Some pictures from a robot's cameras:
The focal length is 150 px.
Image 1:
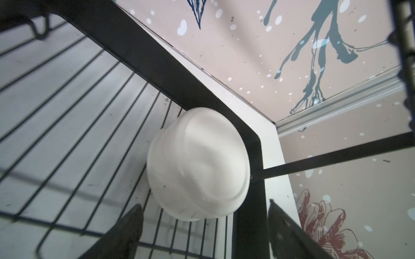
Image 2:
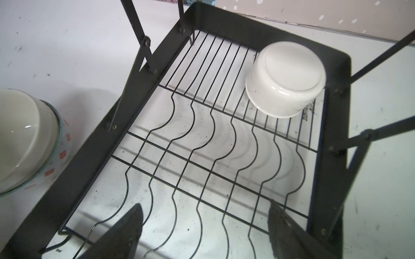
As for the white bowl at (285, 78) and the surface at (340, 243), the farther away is the white bowl at (285, 78).
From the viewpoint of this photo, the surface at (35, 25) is 32.3 cm away.
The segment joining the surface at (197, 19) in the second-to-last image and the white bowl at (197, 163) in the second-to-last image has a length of 27.9 cm.
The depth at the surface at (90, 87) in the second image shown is 27.0 cm.
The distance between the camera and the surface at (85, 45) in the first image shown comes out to 16.4 cm.
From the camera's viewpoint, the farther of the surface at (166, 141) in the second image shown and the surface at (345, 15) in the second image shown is the surface at (345, 15) in the second image shown.
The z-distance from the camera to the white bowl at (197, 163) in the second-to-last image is 12.2 cm.
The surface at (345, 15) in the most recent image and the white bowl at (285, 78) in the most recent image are 34.0 cm apart.
